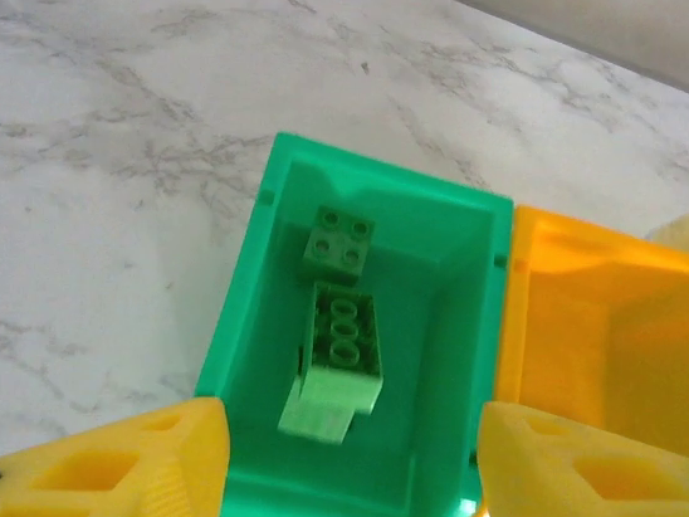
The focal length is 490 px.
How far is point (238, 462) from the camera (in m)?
0.250
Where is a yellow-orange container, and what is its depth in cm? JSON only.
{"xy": [617, 342], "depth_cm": 30.5}
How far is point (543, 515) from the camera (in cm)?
6.7
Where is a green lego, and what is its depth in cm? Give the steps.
Pixel: (338, 245)
Opposite edges: (328, 279), (348, 214)
Size in the image = √((348 - 328)² + (279 - 214)²) = 68 px
Physical size ≈ 3.6 cm
Distance = focal length × physical size / size in the image = 490 × 3.6 / 68 = 25.9 cm
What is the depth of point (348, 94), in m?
0.335
